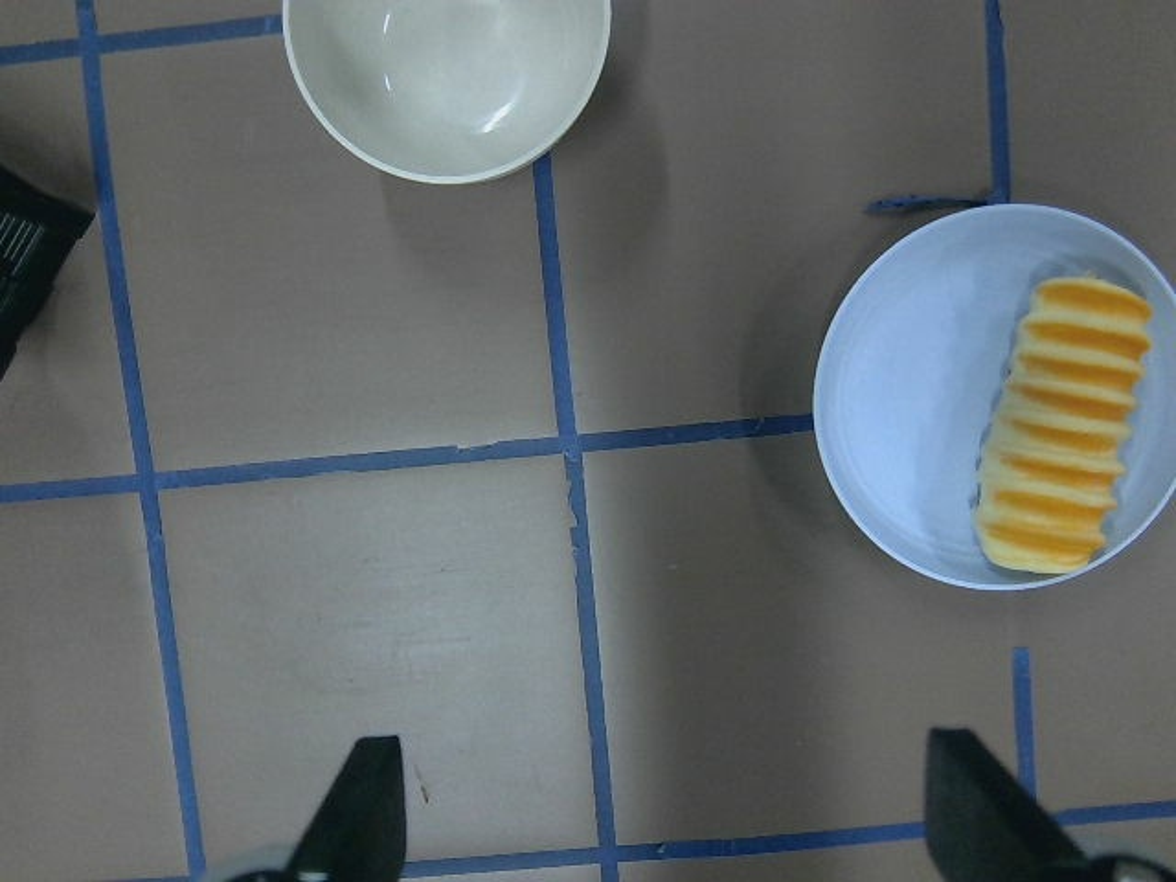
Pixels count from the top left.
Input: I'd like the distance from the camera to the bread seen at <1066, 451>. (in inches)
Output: ~17.1 in
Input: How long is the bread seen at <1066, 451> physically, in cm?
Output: ~15.4 cm
